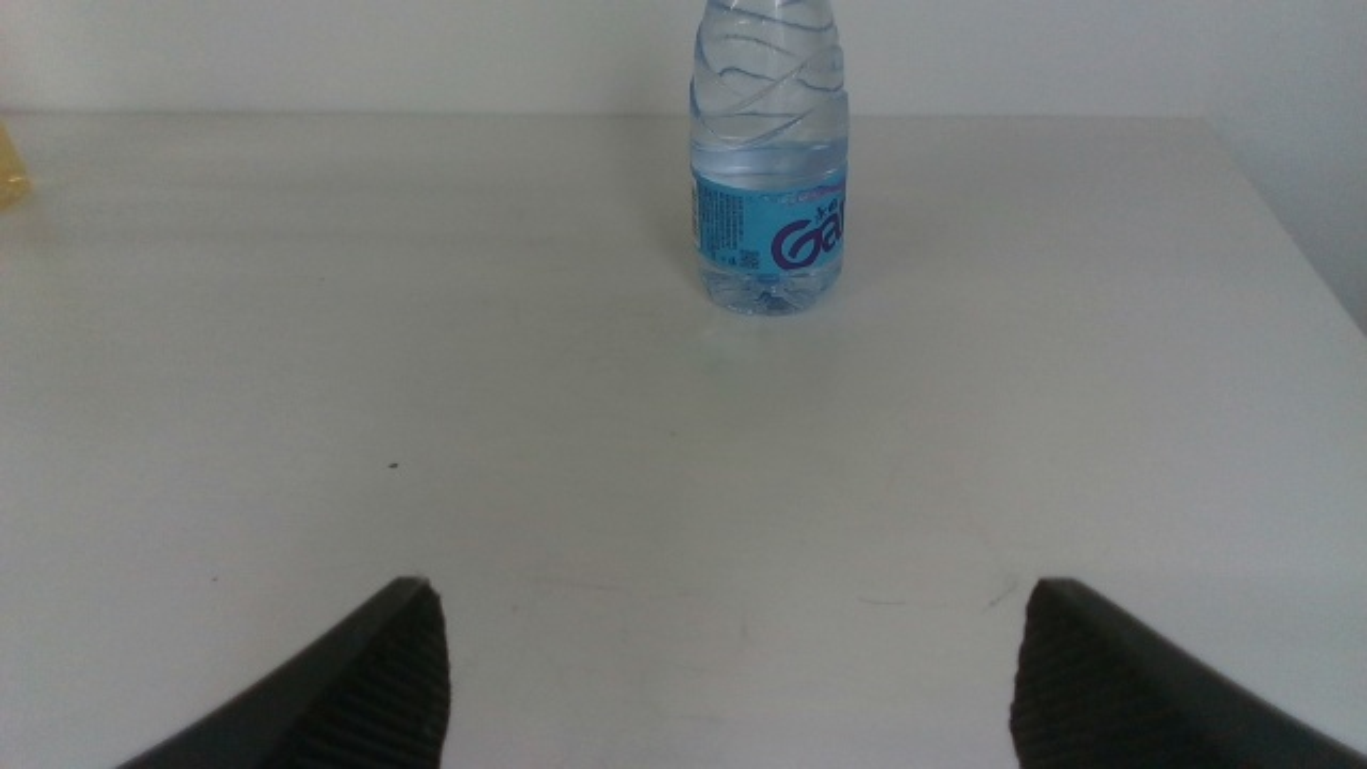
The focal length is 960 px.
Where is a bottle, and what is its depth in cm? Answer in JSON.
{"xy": [772, 103], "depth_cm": 37.9}
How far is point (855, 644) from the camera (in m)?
0.28
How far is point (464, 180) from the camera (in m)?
0.55
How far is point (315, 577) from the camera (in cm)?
31.4
